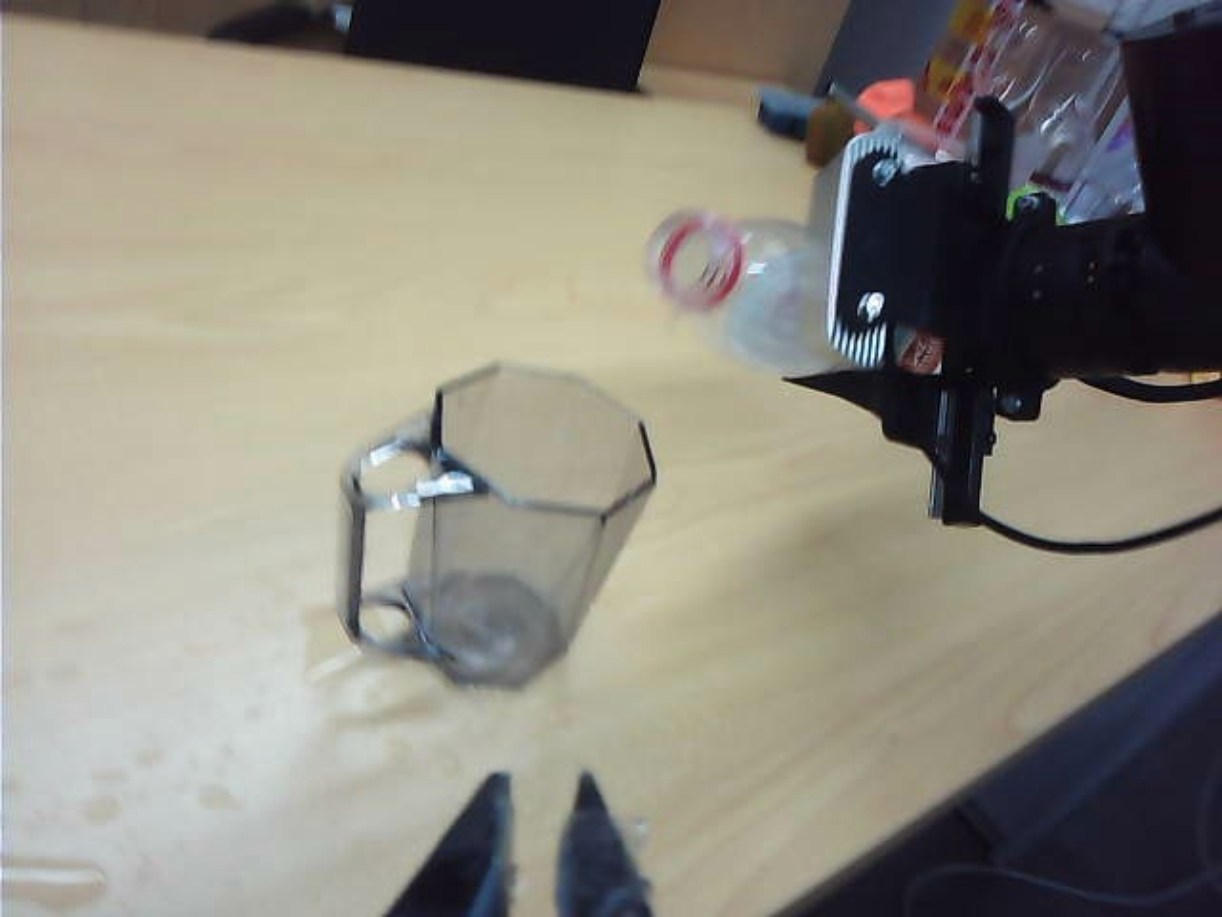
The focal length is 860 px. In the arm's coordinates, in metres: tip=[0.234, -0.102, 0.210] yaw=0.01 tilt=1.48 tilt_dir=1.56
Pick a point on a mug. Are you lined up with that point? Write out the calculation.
Mug: at (527, 505)
Where the gripper would land if it went straight down: below the image
Offset right in the image ≈ -0.003 m
Offset up in the image ≈ 0.157 m
Image right, in the arm's axes = (cos(yaw), sin(yaw)) = (cos(0.01), sin(0.01)) = (1.000, 0.010)
Image up, in the arm's axes = (-sin(yaw), cos(yaw)) = (-0.010, 1.000)
Move = offset right × image right + offset up × image up = -0.003 × (1.000, 0.010) + 0.157 × (-0.010, 1.000) = (-0.005, 0.157) m
New position = tip + move = (0.234, -0.102) + (-0.005, 0.157) = (0.229, 0.055) m
Distance to move = √((-0.005)² + 0.157²) = 0.157 m
Lined up (within 0.02 m)? 0.157 ≥ 0.02, so no
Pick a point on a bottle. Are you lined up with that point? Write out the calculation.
Bottle: at (749, 277)
Where the gripper would land if it went straight down: below the image
Offset right in the image ≈ 0.058 m
Offset up in the image ≈ 0.240 m
Image right, in the arm's axes = (cos(yaw), sin(yaw)) = (cos(0.01), sin(0.01)) = (1.000, 0.010)
Image up, in the arm's axes = (-sin(yaw), cos(yaw)) = (-0.010, 1.000)
Move = offset right × image right + offset up × image up = 0.058 × (1.000, 0.010) + 0.240 × (-0.010, 1.000) = (0.056, 0.241) m
New position = tip + move = (0.234, -0.102) + (0.056, 0.241) = (0.290, 0.139) m
Distance to move = √(0.056² + 0.241²) = 0.247 m
Lined up (within 0.02 m)? 0.247 ≥ 0.02, so no
